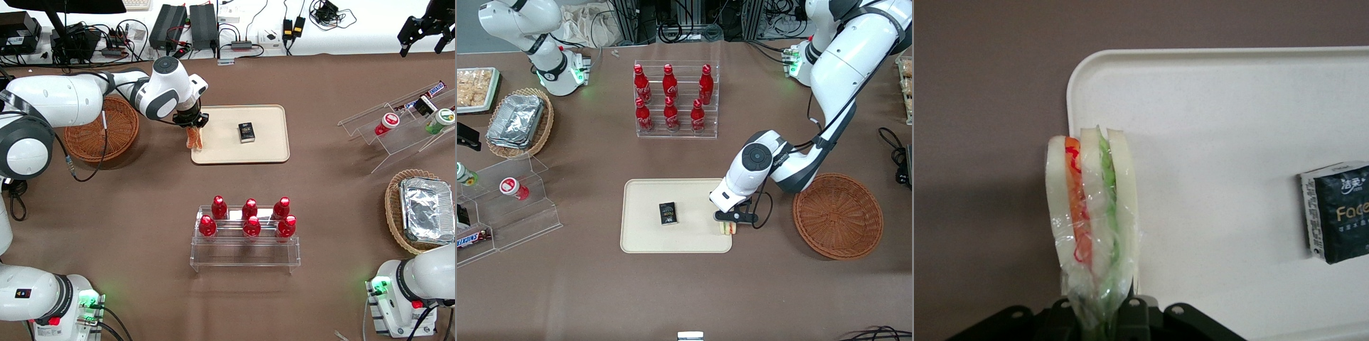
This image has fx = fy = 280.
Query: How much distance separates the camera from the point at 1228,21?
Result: 22.1cm.
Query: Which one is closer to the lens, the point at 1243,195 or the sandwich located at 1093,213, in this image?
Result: The sandwich located at 1093,213.
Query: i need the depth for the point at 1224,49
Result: 21.5cm.
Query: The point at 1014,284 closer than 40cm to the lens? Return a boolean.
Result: True
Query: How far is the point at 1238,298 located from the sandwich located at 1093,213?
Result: 17.7cm.
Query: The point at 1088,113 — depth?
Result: 20.9cm.
